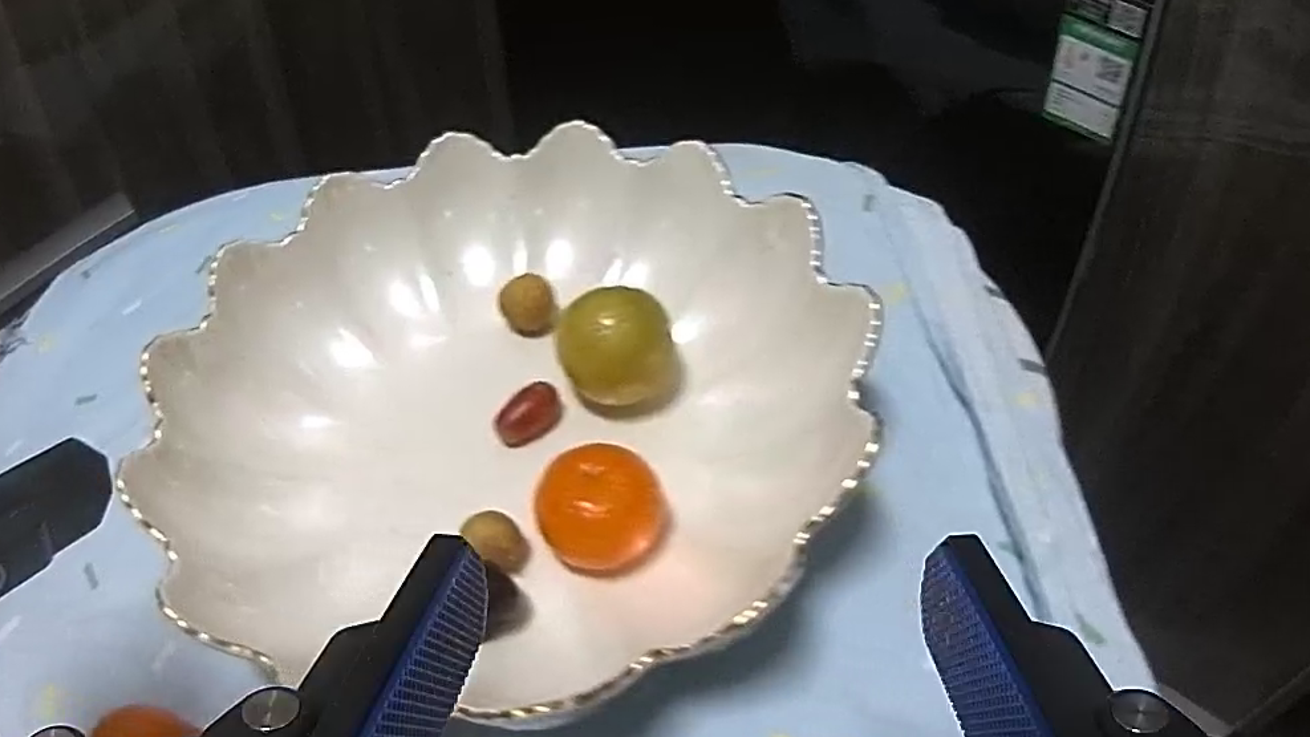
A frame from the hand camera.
The real width of the green fruit is roughly 5 cm.
Seen from the camera, the white scalloped bowl lies at a depth of 33 cm.
The segment joining the white scalloped bowl at (320, 421) and the green fruit at (615, 348) has a length of 14 cm.
The range from the camera to the green fruit is 31 cm.
In camera coordinates, the red grape has a depth of 32 cm.
